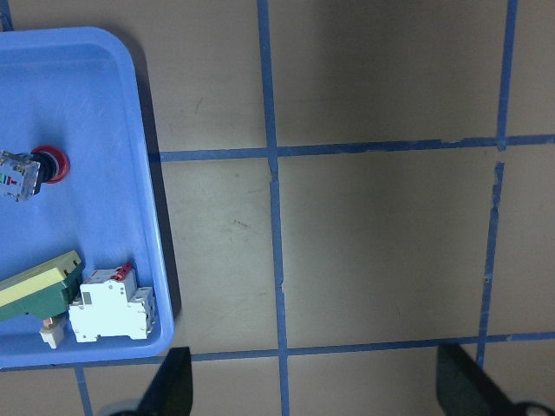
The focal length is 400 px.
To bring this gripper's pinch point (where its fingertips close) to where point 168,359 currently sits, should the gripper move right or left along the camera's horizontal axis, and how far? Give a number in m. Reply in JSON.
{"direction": "left", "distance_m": 0.050}

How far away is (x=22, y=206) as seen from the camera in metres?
0.414

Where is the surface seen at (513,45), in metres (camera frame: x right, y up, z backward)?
(0.231, 0.162, -0.395)

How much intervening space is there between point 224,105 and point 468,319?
37.4 cm

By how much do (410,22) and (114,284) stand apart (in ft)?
1.278

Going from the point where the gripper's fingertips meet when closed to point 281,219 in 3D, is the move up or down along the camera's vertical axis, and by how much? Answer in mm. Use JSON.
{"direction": "up", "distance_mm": 47}

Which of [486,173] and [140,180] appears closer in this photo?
[140,180]

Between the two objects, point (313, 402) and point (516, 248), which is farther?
point (313, 402)

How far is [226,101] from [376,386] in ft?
1.259

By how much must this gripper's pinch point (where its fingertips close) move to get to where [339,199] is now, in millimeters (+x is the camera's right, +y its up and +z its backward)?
(52, 68, -272)

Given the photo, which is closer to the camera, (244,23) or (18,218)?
(244,23)

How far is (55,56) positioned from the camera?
1.212 feet

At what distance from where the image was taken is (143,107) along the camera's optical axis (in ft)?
1.303

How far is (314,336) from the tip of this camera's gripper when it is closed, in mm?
331

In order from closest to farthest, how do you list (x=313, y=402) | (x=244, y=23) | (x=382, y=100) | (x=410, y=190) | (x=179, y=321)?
(x=244, y=23)
(x=382, y=100)
(x=410, y=190)
(x=179, y=321)
(x=313, y=402)

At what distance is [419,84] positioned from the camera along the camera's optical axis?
1.318 feet

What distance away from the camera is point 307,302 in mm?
464

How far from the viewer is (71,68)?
15.03 inches

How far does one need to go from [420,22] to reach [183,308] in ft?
1.276

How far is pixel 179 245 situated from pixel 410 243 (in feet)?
0.840

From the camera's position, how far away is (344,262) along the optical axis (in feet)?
1.483

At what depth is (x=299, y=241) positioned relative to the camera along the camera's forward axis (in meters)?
0.443

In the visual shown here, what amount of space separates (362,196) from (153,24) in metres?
0.267

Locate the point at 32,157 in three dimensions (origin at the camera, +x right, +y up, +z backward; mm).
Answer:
(-222, 47, -361)

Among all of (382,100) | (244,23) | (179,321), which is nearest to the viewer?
(244,23)

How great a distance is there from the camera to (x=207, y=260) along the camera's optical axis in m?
0.445

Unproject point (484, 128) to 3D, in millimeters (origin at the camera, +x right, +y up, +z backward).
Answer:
(212, 84, -416)
